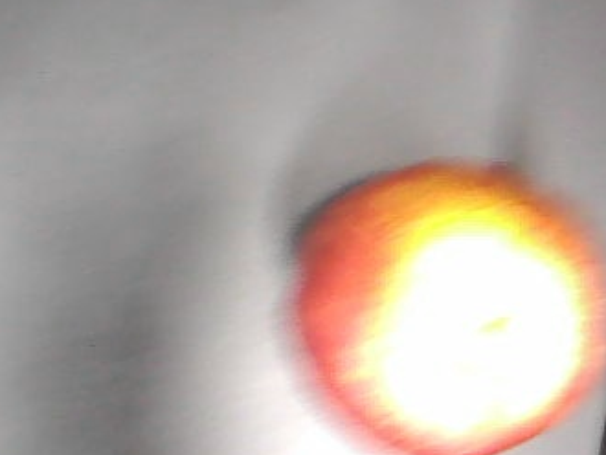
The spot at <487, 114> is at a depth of 27.6 centimeters.
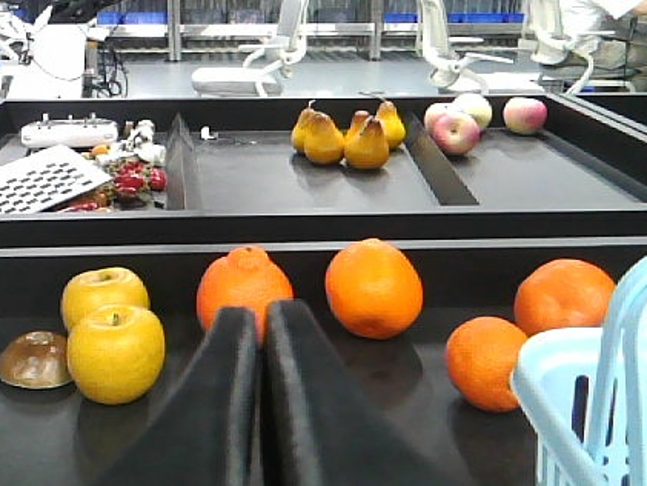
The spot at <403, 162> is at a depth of 136.4 centimeters.
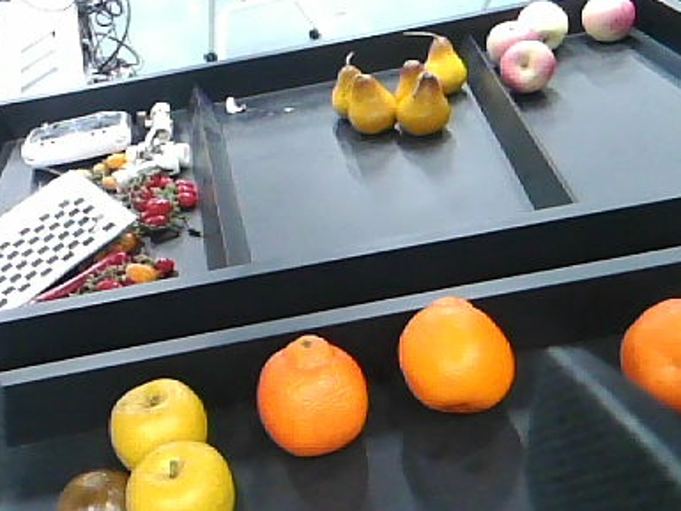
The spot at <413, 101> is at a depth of 123.4 centimeters.
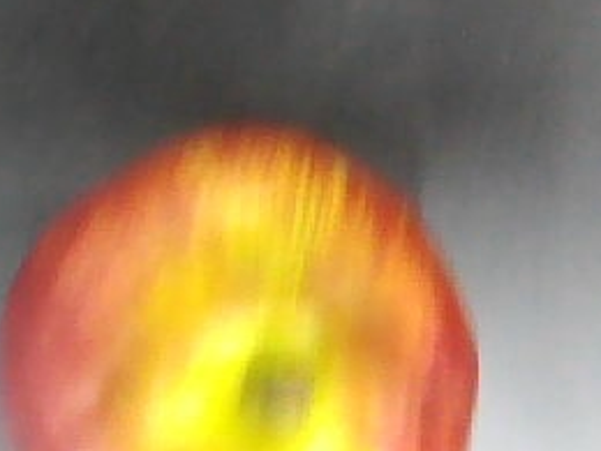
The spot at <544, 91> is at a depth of 23.4 centimeters.
